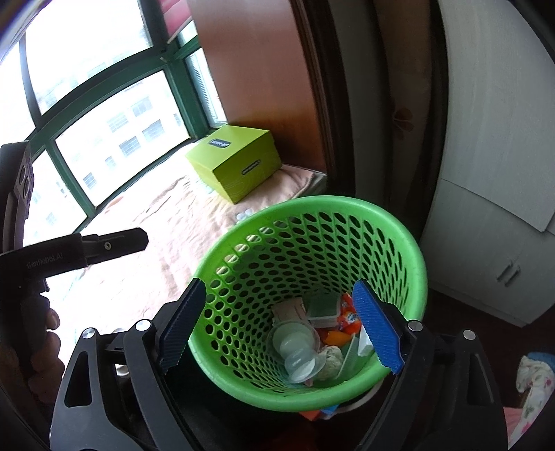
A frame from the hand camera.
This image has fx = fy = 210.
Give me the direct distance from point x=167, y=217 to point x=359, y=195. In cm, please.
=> It's about 48.5cm.
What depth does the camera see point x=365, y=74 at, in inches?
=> About 14.4in.
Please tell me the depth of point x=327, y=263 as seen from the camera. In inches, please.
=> 14.3in from the camera.
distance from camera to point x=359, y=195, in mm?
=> It's 533mm away.
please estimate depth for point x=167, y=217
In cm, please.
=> Roughly 45.7cm from the viewpoint.
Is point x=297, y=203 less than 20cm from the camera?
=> No
